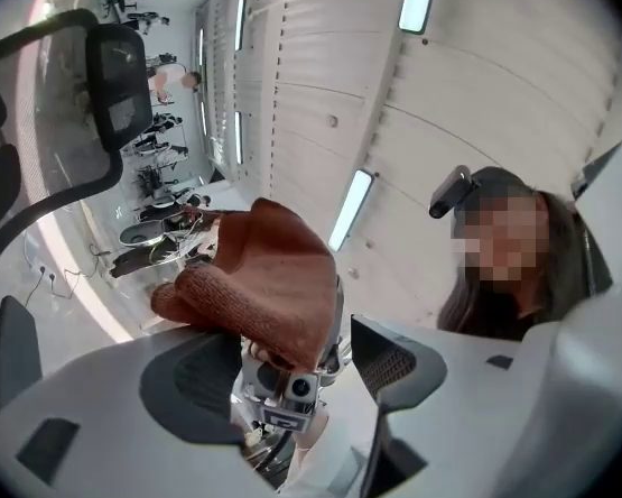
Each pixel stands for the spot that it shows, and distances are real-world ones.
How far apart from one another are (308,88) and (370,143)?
4.105 ft

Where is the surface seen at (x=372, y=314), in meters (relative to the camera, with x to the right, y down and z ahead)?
(1.153, 1.230, 3.012)

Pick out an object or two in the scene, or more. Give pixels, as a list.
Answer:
- cloth (265, 274)

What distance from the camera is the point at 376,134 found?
1.571 metres

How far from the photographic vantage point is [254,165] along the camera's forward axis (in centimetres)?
381.4

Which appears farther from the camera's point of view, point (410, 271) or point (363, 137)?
point (410, 271)

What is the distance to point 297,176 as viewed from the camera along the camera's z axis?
9.441 feet

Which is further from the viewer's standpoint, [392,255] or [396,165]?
[392,255]

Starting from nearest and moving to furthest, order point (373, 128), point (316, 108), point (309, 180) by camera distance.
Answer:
1. point (373, 128)
2. point (316, 108)
3. point (309, 180)

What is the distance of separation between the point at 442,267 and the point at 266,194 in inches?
145.87

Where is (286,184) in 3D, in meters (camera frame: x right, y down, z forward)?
(-0.489, -1.301, 3.229)

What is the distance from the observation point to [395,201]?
1819 millimetres

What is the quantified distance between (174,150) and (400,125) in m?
5.136

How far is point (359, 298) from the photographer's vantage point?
3.121 m

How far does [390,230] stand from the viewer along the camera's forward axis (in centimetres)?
204.5

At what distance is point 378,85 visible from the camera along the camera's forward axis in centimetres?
111.7

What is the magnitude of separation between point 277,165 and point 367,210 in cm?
210.1

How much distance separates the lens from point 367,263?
258.3 centimetres
